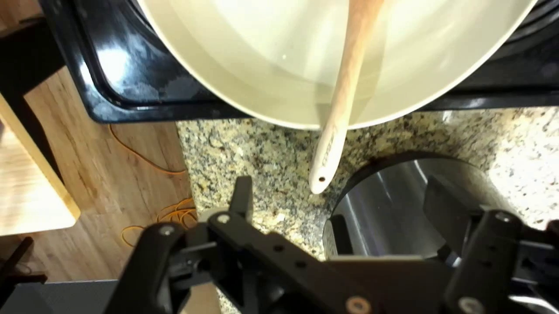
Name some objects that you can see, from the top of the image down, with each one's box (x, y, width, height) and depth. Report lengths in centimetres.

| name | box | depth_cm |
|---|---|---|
| black stove | [41, 0, 518, 123] | 31.4 |
| wooden spoon | [309, 0, 74, 194] | 24.0 |
| cream frying pan | [138, 0, 398, 130] | 29.2 |
| light wooden table | [0, 94, 80, 142] | 43.3 |
| orange cord | [108, 125, 89, 122] | 172.8 |

